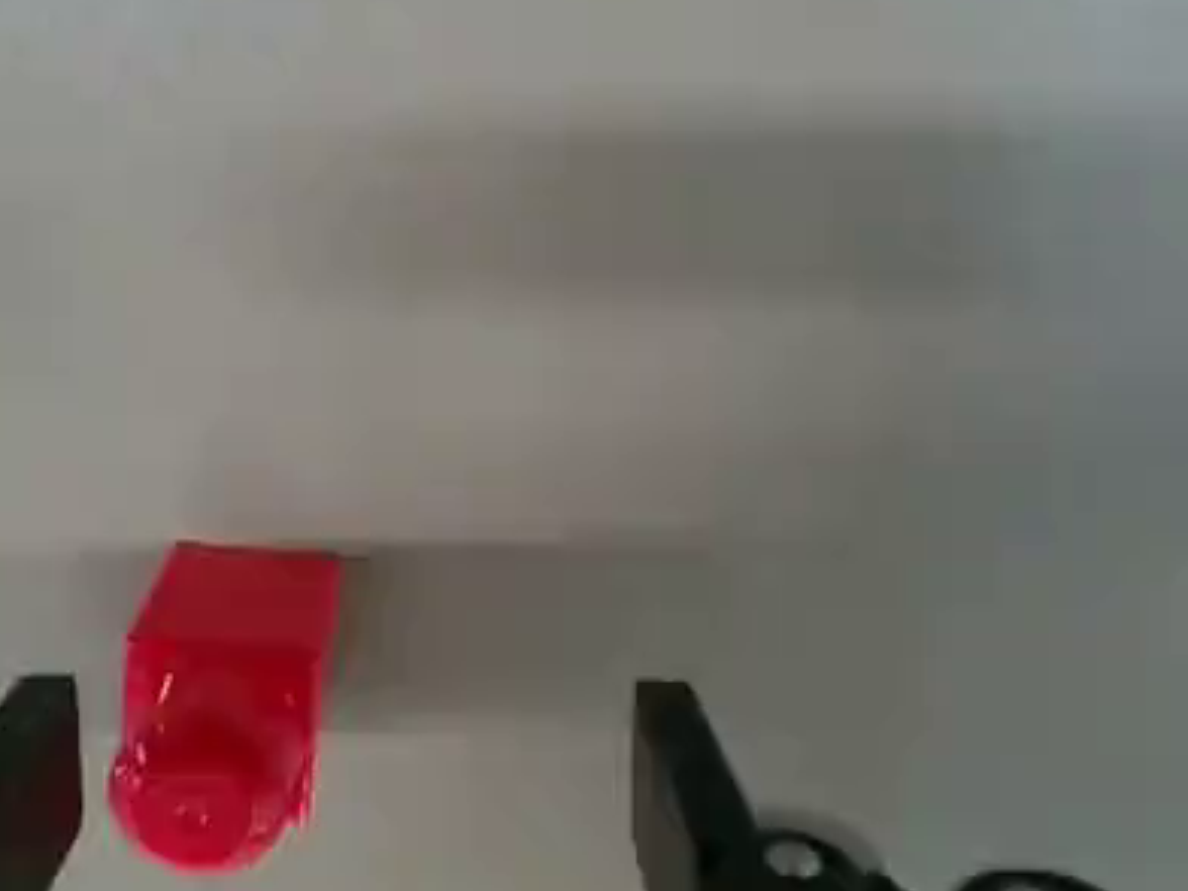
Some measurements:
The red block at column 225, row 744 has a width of 3.0cm.
